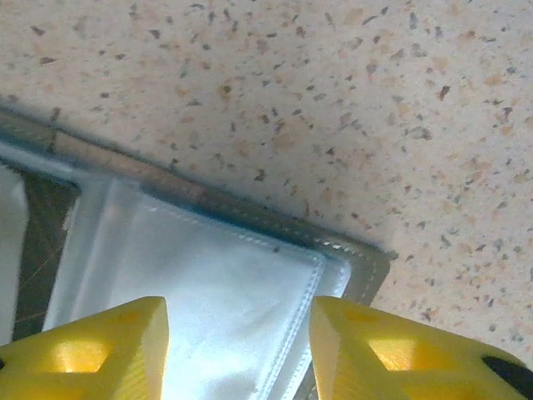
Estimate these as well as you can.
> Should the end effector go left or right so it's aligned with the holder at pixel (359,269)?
From what I can see, right.
